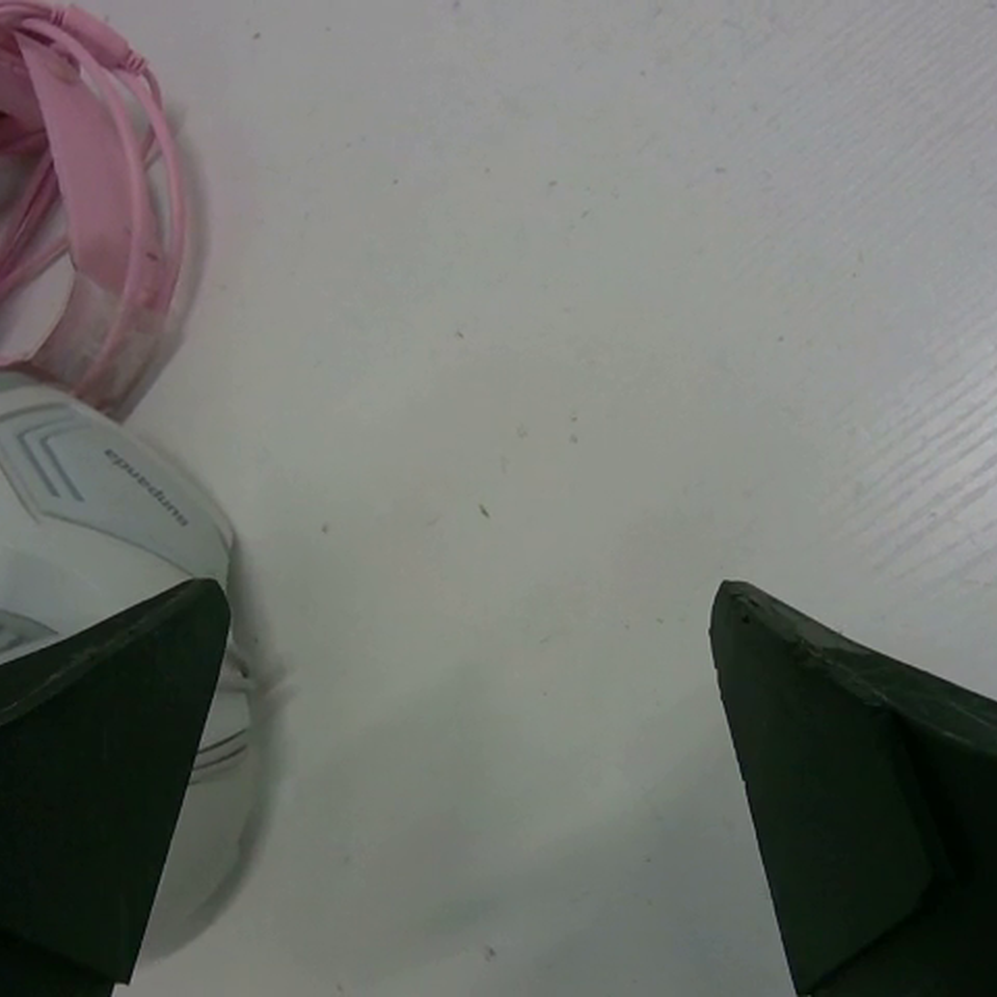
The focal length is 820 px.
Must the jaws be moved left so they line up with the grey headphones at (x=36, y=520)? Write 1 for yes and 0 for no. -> 1
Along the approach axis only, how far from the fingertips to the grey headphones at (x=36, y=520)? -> 0.071 m in the pointing direction.
